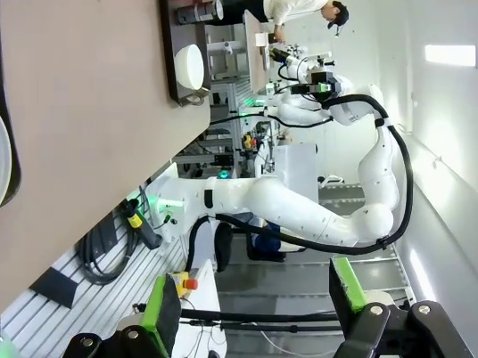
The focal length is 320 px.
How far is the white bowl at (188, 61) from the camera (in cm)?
79.6
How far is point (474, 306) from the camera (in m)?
2.126
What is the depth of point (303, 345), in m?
2.927
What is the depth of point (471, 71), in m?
2.351
